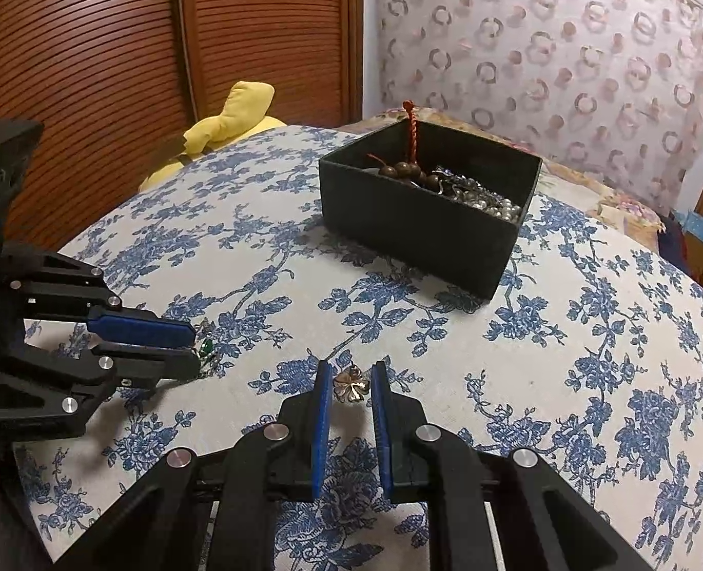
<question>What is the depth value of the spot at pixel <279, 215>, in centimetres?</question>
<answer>It's roughly 24.8 cm from the lens.</answer>
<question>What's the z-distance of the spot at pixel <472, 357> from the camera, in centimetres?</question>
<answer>It's about 15.2 cm away.</answer>
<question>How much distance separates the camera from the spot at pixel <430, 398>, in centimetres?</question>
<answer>Roughly 13.8 cm from the viewpoint.</answer>
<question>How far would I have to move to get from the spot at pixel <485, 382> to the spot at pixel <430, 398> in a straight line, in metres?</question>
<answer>0.030 m or so.</answer>
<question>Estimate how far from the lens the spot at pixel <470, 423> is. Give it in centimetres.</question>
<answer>12.7 cm or so.</answer>
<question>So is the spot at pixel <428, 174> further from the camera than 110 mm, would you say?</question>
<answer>Yes.</answer>
